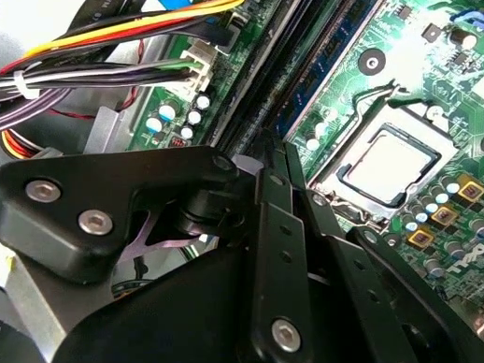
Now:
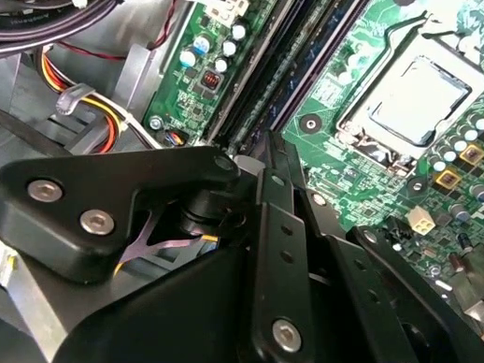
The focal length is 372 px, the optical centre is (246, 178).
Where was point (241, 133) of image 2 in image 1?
hidden
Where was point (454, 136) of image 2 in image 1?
[426, 196]
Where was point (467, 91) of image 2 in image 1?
[437, 156]
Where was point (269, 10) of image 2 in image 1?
[234, 78]
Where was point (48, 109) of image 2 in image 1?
hidden
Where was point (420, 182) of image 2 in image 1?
[394, 239]
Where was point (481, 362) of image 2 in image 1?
on the gripper
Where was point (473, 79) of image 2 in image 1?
[441, 145]
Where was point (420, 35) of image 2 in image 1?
[388, 103]
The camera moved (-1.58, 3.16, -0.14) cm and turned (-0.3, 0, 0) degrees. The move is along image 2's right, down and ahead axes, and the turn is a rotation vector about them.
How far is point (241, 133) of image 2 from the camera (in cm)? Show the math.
Same point in image 1: hidden, so can't triangulate
Estimated depth ~ 20.2 cm
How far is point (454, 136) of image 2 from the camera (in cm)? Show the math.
Same point in image 1: (426, 196)
Lens distortion: small
Corrected for the turn = (426, 196) rotated by (0.3, 0, 0) degrees = (426, 194)
Parallax in y = 194 - 136 = 58 px
Pixels from centre = 194 - 178 = 16 px
Depth = (focal length * move down - pixels from centre * move ahead) / parallax = (372 * 3.16 - 16 * (-0.14)) / 58 = (1175.52 - (-2.24)) / 58 = 1177.76 / 58 = 20.3 cm
